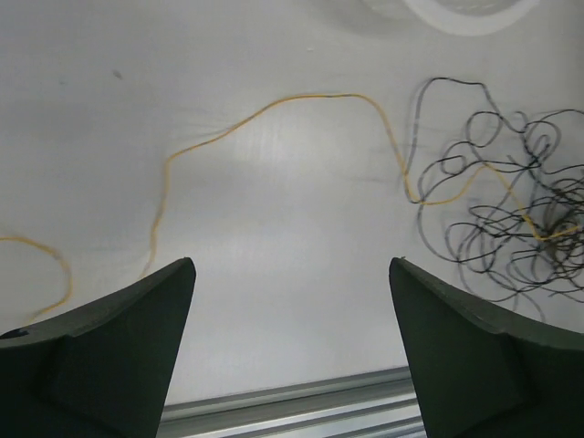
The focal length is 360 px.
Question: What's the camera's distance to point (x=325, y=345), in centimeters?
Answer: About 35.7 centimeters

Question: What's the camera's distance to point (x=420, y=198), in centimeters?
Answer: About 33.9 centimeters

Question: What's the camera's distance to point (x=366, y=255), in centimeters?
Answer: About 33.9 centimeters

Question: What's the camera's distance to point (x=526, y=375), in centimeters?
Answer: About 6.1 centimeters

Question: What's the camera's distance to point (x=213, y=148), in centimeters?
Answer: About 26.5 centimeters

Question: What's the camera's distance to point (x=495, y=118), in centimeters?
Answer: About 33.9 centimeters

